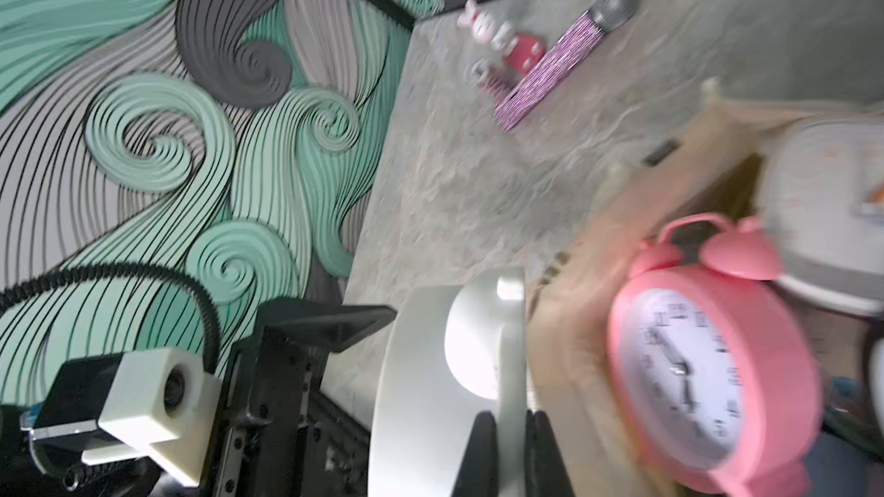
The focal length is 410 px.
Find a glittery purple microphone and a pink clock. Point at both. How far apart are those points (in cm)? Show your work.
Glittery purple microphone: at (612, 9), depth ≈ 51.8 cm
Pink clock: at (714, 366), depth ≈ 20.7 cm
Gap across the image ≈ 30.5 cm
Depth gap = 51.8 − 20.7 = 31.1 cm
Straight-line distance = √(gap across the image² + depth gap²) = √(30.5² + 31.1²) = 43.6 cm
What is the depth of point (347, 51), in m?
0.804
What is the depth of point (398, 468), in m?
0.107
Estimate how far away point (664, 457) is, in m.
0.225
